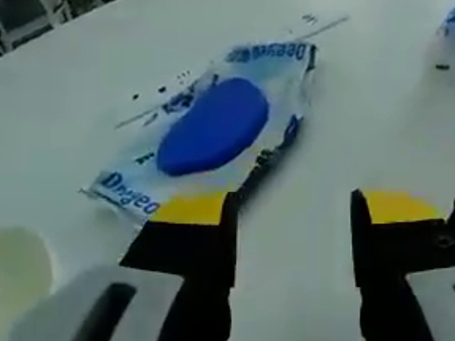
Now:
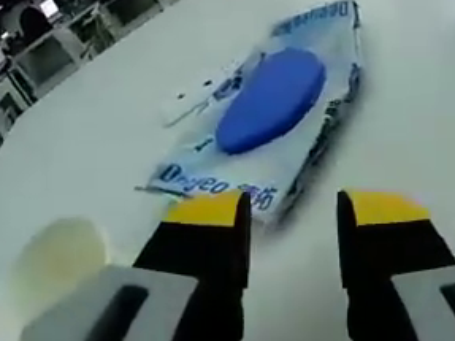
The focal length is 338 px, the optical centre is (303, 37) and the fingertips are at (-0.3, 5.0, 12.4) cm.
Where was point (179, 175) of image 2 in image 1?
[120, 184]
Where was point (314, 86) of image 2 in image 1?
[255, 124]
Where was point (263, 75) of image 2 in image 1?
[212, 100]
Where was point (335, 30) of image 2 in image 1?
[287, 72]
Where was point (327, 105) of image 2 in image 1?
[259, 152]
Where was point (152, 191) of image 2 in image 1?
[94, 196]
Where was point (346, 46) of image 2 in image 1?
[292, 93]
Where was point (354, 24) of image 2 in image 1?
[308, 67]
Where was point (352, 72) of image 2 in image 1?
[290, 124]
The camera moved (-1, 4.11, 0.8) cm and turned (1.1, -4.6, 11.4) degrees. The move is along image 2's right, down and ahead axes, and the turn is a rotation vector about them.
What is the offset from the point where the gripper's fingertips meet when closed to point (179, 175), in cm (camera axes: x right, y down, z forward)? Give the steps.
Same point in image 1: (120, 184)
Lens distortion: too large to triangulate
Estimated depth ~ 19.7 cm
Right of the camera ~ -8.0 cm
Down from the camera ~ 9.0 cm
Offset = (right, down, depth) - fingertips = (-8.0, 9.0, 19.7) - (-0.3, 5.0, 12.4) = (-7.7, 4.0, 7.3) cm
Is that point where the fingertips would close? no
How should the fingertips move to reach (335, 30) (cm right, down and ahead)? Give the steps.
Same point in image 1: (287, 72)
Lens distortion: small
Without the rotation = (287, 72) rotated by (-1.1, 4.6, -11.4) degrees = (322, 78)
Shift in y = 78 - 30 = 48 px
Pixels from centre = 78 - 37 = 41 px
Depth = (focal length * move down - pixels from centre * move ahead) / shift = (338 * 4.11 - 41 * 0.8) / 48 = (1389.18 - 32.8) / 48 = 1356.38 / 48 = 28.3 cm
Right of the camera = (x - centre x) * depth / focal length = (335 - 303) * 28.3 / 338 = 2.7 cm
Down from the camera = (y - centre y) * depth / focal length = (30 - 37) * 28.3 / 338 = -0.6 cm
Offset = (right, down, depth) - fingertips = (2.7, -0.6, 28.3) - (-0.3, 5.0, 12.4) = (3.0, -5.6, 15.9) cm
Is that point where the fingertips would close? no
